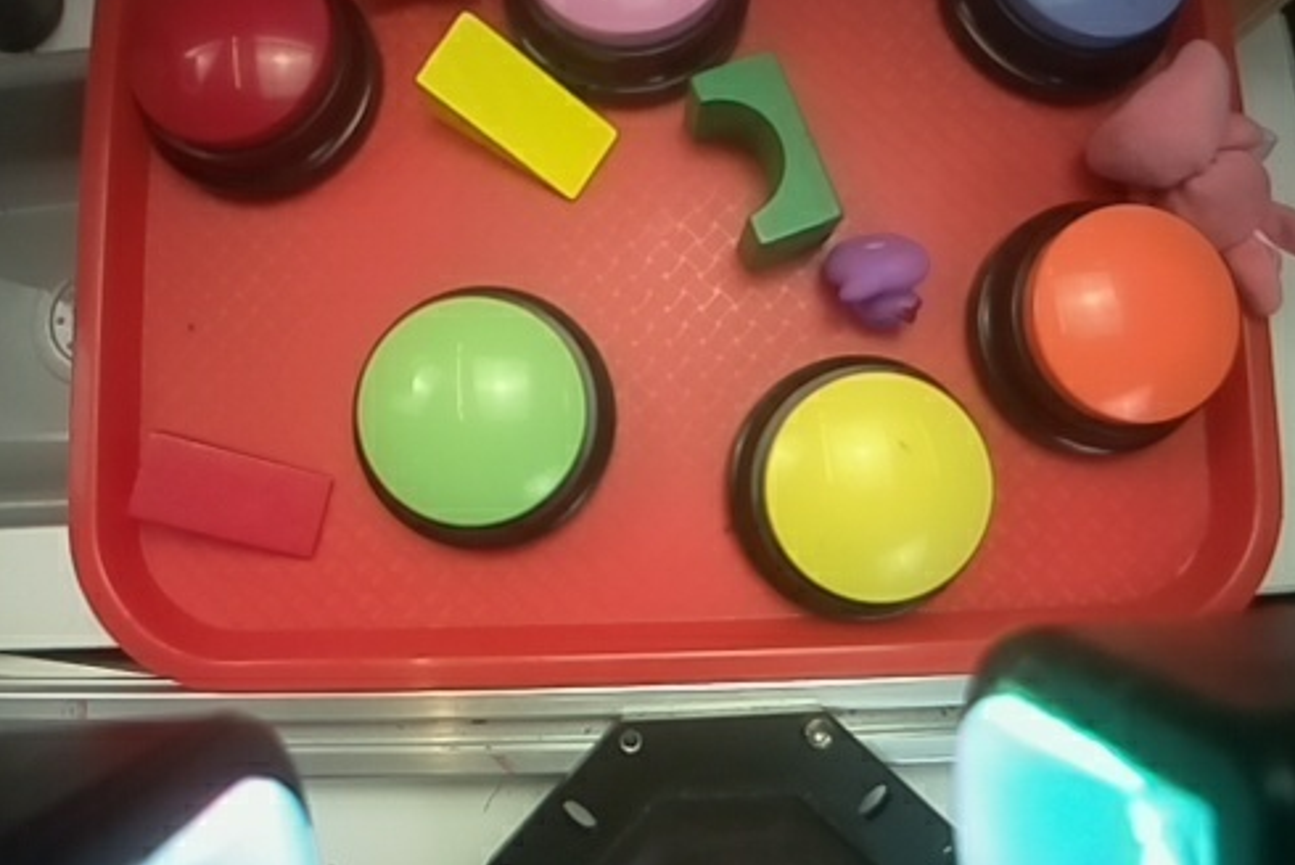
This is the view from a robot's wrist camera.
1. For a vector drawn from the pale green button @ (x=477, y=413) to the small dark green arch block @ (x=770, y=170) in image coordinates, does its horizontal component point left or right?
right
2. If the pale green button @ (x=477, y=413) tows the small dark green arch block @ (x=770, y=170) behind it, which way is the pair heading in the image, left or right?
left
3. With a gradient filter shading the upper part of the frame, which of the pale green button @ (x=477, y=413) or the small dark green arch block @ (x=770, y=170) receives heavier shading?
the small dark green arch block
